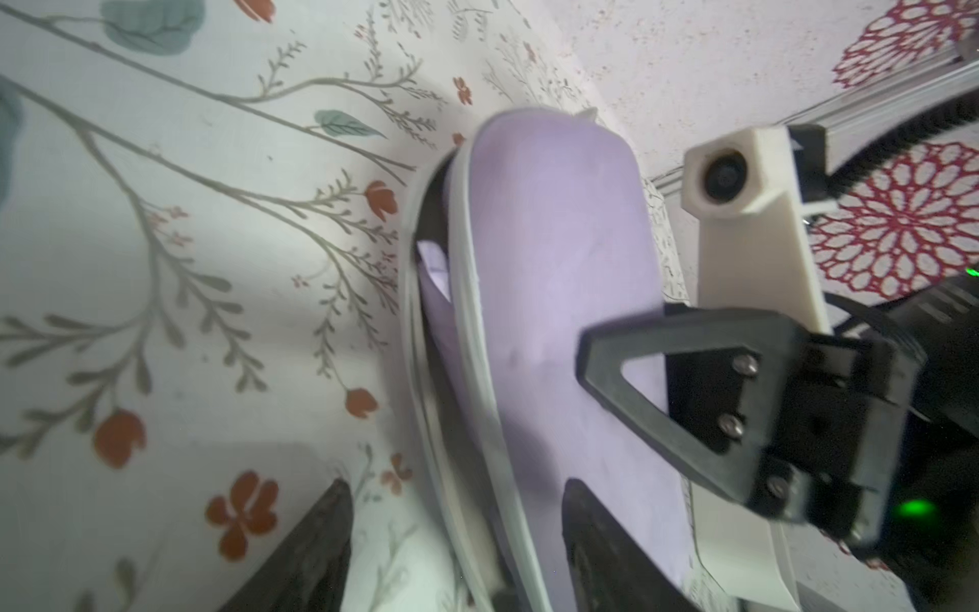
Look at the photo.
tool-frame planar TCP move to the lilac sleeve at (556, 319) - right 2.7 centimeters, then up 3.7 centimeters
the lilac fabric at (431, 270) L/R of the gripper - left
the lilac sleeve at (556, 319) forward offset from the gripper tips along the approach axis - 2.8 centimeters
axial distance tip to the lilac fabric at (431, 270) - 3.9 centimeters
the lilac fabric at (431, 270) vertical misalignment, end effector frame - up 4.8 centimeters
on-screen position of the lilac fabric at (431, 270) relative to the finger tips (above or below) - above
